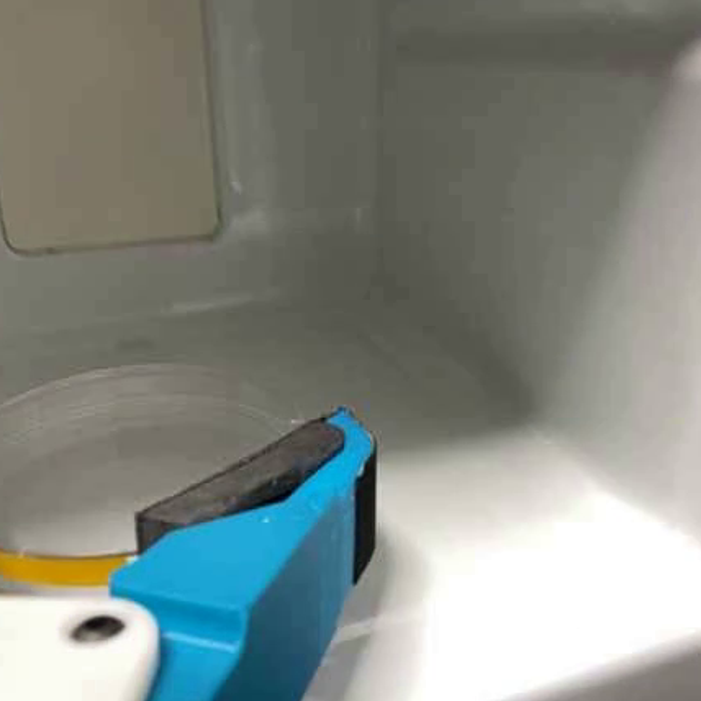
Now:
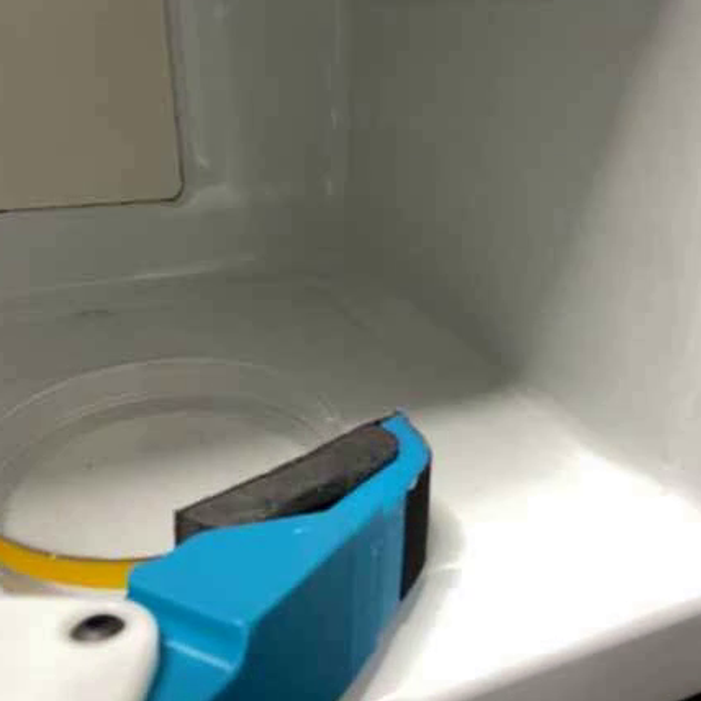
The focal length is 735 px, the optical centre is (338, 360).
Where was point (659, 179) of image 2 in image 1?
[666, 237]
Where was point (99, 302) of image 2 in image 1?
[138, 332]
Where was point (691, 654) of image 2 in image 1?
[694, 682]
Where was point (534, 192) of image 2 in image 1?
[551, 241]
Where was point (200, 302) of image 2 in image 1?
[233, 334]
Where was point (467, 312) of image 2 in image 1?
[488, 349]
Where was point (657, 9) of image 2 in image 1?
[664, 82]
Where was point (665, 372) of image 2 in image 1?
[672, 416]
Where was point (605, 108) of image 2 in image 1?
[616, 169]
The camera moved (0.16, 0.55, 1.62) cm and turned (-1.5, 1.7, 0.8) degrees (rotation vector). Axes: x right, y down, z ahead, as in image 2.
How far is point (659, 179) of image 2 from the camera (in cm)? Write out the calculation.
In image 1: (666, 237)
Lens distortion: small
Corrected for the turn = (666, 237) rotated by (1.5, -1.7, -0.8) degrees = (640, 214)
Disparity in y = 214 - 179 = 35 px
Pixels from centre = 214 - 360 = -146 px
Depth = (focal length × move down - pixels from centre × move ahead) / disparity = (735 × 0.55 - (-146) × 1.62) / 35 = (404.25 - (-236.52)) / 35 = 640.77 / 35 = 18.3 cm
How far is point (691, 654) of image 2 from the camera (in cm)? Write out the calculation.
In image 1: (694, 682)
Lens distortion: small
Corrected for the turn = (694, 682) rotated by (1.5, -1.7, -0.8) degrees = (668, 650)
Disparity in x = 668 - 691 = -23 px
Pixels from centre = 668 - 338 = 330 px
Depth = (focal length × move right - pixels from centre × move ahead) / disparity = (735 × 0.16 - 330 × 1.62) / (-23) = (117.6 - 534.6) / (-23) = -417 / (-23) = 18.1 cm
